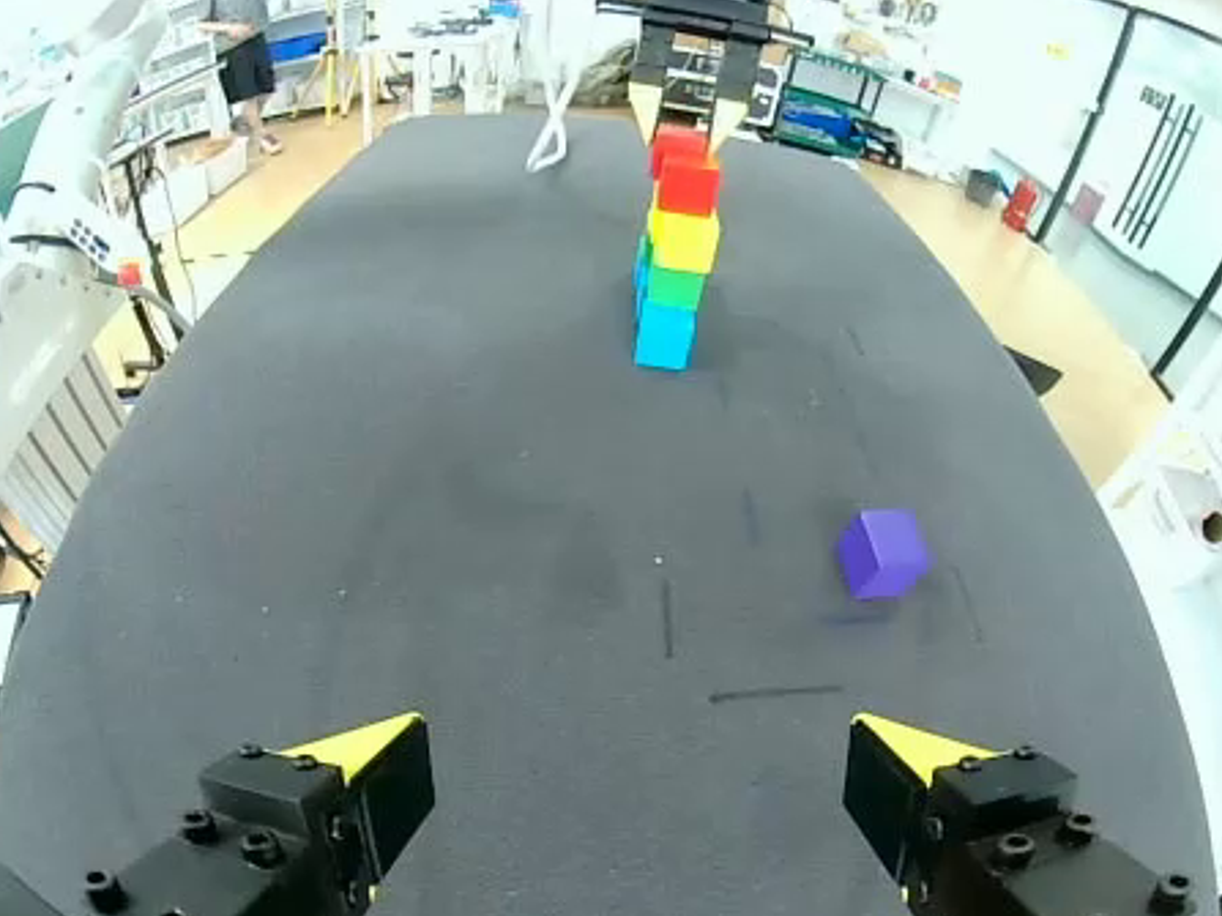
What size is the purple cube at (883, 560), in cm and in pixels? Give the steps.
True size ≈ 4.2 cm
Edges: (883, 509), (883, 600)
Apparent size = 600 - 509 = 91 px
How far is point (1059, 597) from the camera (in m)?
0.274
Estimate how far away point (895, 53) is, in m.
2.915
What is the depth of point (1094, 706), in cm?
23.3
